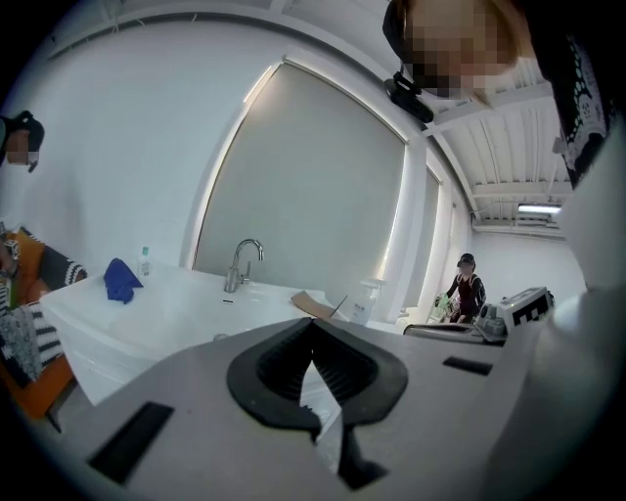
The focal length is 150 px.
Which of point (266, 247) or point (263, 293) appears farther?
point (266, 247)

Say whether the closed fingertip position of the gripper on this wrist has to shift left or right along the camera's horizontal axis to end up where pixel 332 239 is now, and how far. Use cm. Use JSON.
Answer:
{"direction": "right", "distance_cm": 15.5}

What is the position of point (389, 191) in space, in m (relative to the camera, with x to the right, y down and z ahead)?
(0.794, -0.570, 1.315)

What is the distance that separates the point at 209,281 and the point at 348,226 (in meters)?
0.992

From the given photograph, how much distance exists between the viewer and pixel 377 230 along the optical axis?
1288 millimetres

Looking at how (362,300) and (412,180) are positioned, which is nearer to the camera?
(362,300)

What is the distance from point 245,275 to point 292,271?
0.381 meters

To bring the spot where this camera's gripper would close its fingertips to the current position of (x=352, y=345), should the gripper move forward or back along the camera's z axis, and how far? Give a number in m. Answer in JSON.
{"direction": "back", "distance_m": 0.046}

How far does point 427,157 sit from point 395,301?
189.9cm

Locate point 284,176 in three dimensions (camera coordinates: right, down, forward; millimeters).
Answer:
(-166, -459, 882)

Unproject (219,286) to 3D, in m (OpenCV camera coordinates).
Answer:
(-0.408, 0.172, 0.596)

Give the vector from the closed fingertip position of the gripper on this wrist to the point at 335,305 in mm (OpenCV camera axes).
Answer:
(209, 429, 1068)

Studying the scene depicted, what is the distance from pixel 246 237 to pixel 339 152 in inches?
36.96

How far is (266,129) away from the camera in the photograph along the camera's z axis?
0.793 meters

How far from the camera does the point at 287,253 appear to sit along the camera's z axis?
95.0cm

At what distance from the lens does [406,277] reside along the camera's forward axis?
1308 millimetres

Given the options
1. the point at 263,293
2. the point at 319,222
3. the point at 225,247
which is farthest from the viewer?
the point at 319,222

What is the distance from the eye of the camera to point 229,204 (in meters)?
0.771

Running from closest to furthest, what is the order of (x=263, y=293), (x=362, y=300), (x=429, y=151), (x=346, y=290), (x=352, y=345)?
1. (x=352, y=345)
2. (x=362, y=300)
3. (x=263, y=293)
4. (x=346, y=290)
5. (x=429, y=151)

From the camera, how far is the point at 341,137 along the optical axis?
1019 mm

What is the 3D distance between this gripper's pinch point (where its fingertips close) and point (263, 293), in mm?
644

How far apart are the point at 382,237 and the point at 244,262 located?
1222mm

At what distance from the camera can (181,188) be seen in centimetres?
52.0

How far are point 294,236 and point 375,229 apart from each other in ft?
2.521

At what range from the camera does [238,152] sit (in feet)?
2.459

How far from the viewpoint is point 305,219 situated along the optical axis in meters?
0.976

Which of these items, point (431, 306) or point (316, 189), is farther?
point (431, 306)
